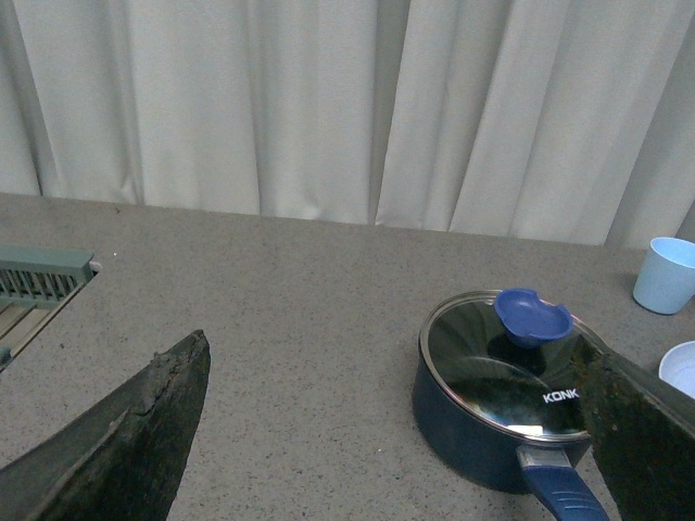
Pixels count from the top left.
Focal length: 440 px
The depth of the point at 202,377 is 94 mm.
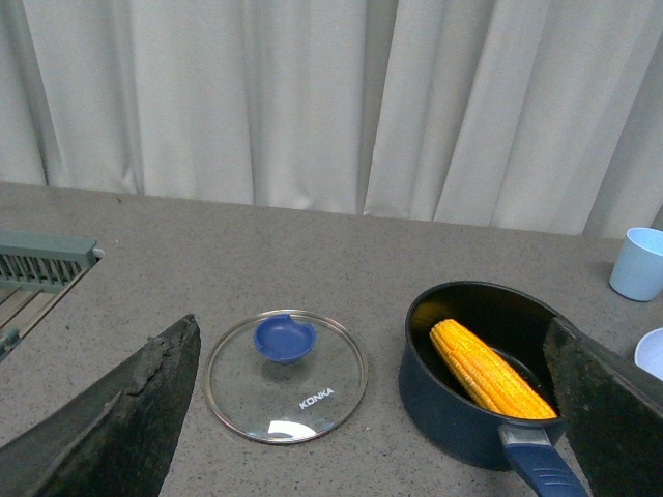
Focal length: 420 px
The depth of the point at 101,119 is 687 mm.
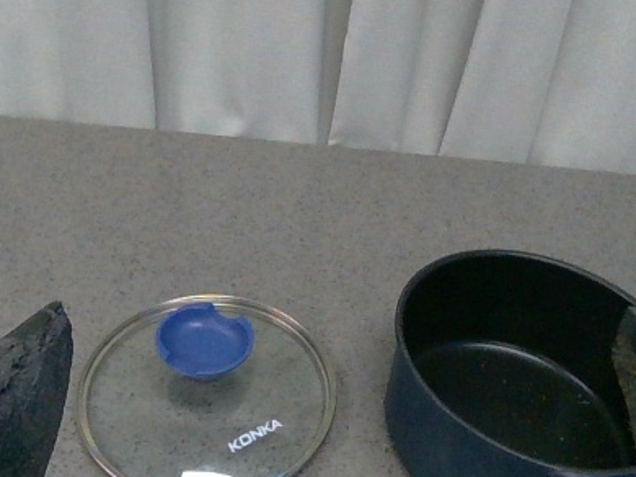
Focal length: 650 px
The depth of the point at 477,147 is 734 mm.
